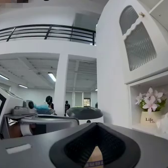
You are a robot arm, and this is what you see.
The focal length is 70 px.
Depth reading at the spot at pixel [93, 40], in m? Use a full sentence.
The z-distance from the camera to the spot at pixel [93, 40] is 2.31 m.
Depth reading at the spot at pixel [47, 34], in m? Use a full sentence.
The z-distance from the camera to the spot at pixel [47, 34] is 2.12 m.
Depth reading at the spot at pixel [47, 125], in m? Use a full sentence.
The z-distance from the camera to the spot at pixel [47, 125] is 0.12 m.
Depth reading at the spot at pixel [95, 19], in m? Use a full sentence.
The z-distance from the camera to the spot at pixel [95, 19] is 2.71 m.
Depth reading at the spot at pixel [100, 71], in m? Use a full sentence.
The z-distance from the camera to the spot at pixel [100, 71] is 1.64 m.
